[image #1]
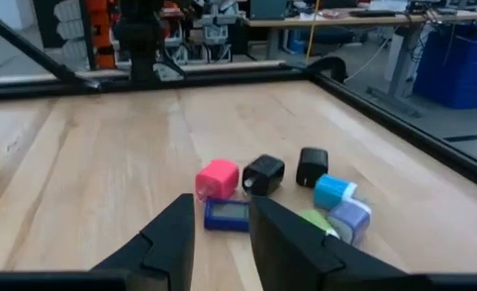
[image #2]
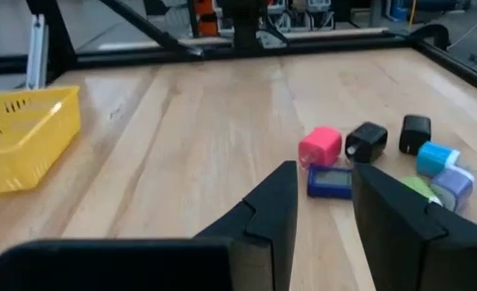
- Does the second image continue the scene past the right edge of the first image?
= no
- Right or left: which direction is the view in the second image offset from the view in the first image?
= left
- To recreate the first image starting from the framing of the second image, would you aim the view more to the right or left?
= right
